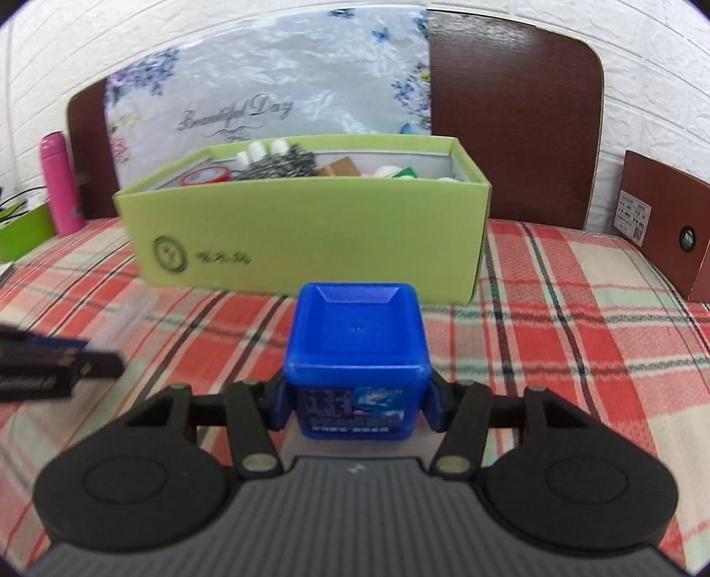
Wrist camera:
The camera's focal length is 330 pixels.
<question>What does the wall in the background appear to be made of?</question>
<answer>White-painted brick, or brick-patterned panelling</answer>
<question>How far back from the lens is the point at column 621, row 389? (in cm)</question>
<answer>~14.7 centimetres</answer>
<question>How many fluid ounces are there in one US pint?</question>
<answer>16 US fluid ounces</answer>
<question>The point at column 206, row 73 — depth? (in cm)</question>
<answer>~32.4 centimetres</answer>
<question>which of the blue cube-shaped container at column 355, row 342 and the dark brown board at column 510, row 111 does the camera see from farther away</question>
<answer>The dark brown board</answer>
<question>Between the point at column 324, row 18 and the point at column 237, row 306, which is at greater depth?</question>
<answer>The point at column 324, row 18</answer>
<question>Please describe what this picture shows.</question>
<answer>A black gripper is positioned around a blue container on a plaid cloth, with a light green box of assorted items, a pink bottle and a brown box further back.</answer>
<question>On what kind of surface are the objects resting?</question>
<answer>The objects are resting on a surface covered with a plaid cloth in red, white, green and black.</answer>
